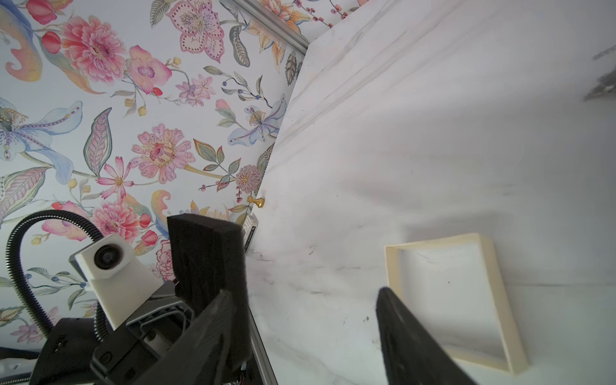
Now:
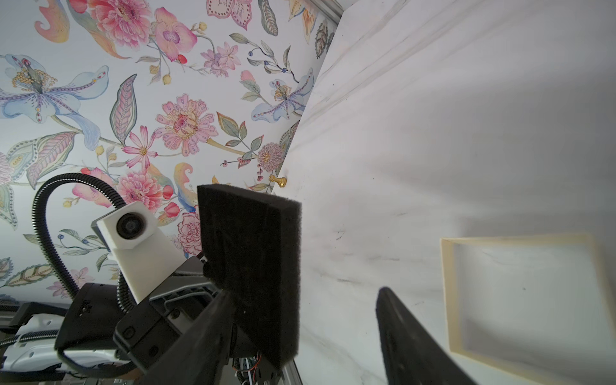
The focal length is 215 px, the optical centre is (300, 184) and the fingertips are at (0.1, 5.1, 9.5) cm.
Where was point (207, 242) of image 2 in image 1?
[177, 265]
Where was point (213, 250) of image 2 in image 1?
[182, 272]
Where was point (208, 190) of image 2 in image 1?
[175, 220]
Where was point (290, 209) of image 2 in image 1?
[232, 232]
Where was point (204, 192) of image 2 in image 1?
[172, 222]
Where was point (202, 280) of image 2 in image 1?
[175, 300]
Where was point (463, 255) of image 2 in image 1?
[406, 259]
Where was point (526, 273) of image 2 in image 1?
[449, 269]
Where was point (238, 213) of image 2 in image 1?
[197, 238]
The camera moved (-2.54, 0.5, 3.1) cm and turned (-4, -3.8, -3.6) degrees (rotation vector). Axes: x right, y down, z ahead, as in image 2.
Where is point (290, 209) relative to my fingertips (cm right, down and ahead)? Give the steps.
Match in image 1: (232, 232)
Lens distortion: small
Without the rotation = (232, 232) rotated by (4, 3.8, 3.6) degrees = (246, 212)
Shift in x = 246 - 290 = -44 px
Pixels from centre = 246 - 300 = -54 px
Depth = (focal length * move right - pixels from centre * move ahead) / shift = (215 * (-2.54) - (-54) * 3.1) / (-44) = (-546.1 - (-167.4)) / (-44) = -378.7 / (-44) = 8.6 cm
Right of the camera = (x - centre x) * depth / focal length = (290 - 300) * 8.6 / 215 = -0.4 cm
Down from the camera = (y - centre y) * depth / focal length = (209 - 184) * 8.6 / 215 = 1.0 cm
Offset = (right, down, depth) - fingertips = (-0.4, 1.0, 8.6) - (0.1, 5.1, 9.5) = (-0.5, -4.1, -0.9) cm
Between the fingers? no
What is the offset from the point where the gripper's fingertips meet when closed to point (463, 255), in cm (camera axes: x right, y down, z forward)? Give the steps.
Match in image 1: (406, 259)
Lens distortion: small
Without the rotation = (406, 259) rotated by (4, 3.8, 3.6) degrees = (417, 252)
Shift in x = 417 - 463 = -46 px
Pixels from centre = 417 - 300 = 117 px
Depth = (focal length * move right - pixels from centre * move ahead) / shift = (215 * (-2.54) - 117 * 3.1) / (-46) = (-546.1 - 362.7) / (-46) = -908.8 / (-46) = 19.8 cm
Right of the camera ~ 15.0 cm
Down from the camera ~ 6.1 cm
Offset = (right, down, depth) - fingertips = (15.0, 6.1, 19.8) - (0.1, 5.1, 9.5) = (14.9, 1.0, 10.3) cm
Between the fingers? no
